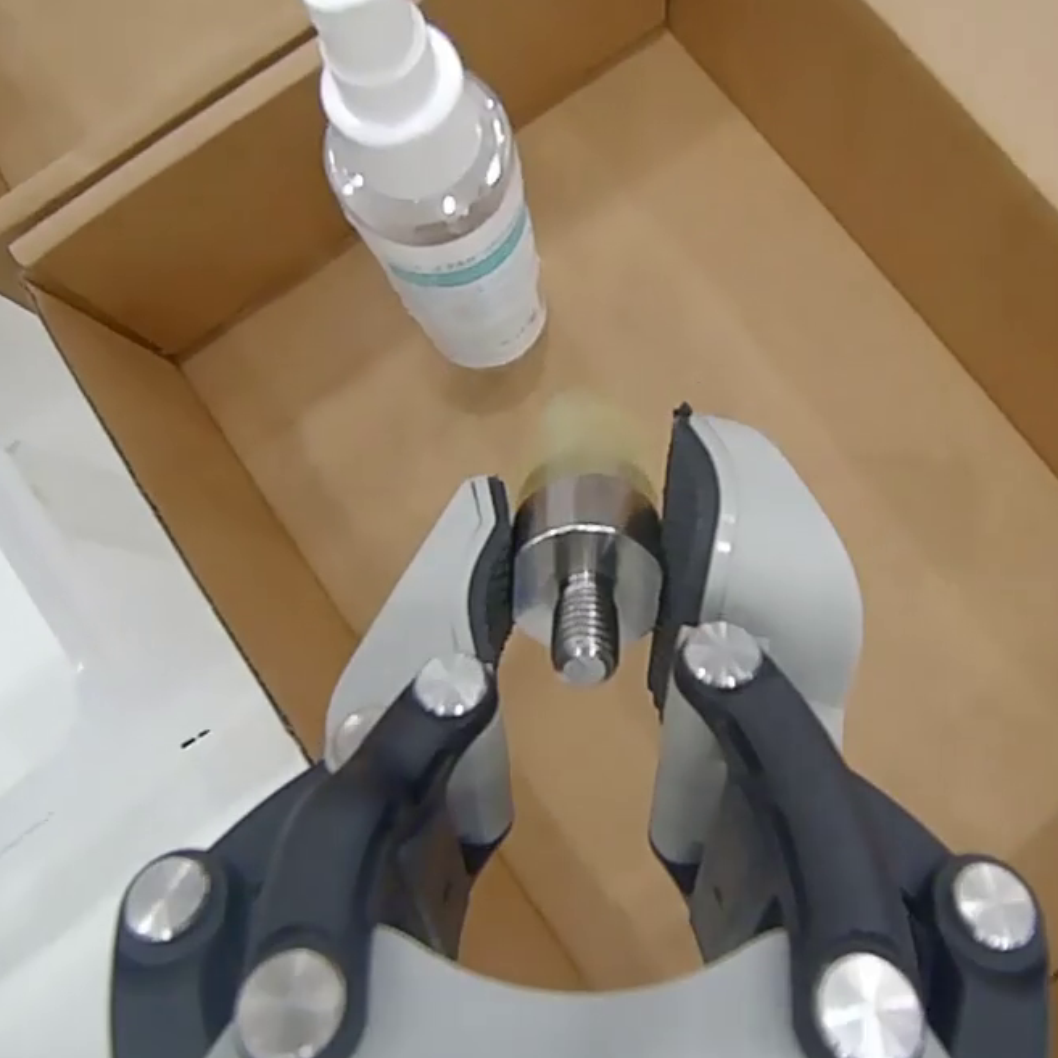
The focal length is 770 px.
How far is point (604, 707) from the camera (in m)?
0.225
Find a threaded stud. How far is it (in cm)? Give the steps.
Position in the image: (577, 567)
Opposite edges: (512, 574), (661, 574)
Size in pixels = 661 - 512 = 149 px
True size ≈ 2.2 cm
Depth = focal length * true size / size in pixels = 770 * 2.2 / 149 = 11.4 cm
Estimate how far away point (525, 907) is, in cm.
21.1
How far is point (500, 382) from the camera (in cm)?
24.4
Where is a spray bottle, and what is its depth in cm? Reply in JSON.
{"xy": [432, 194], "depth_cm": 15.0}
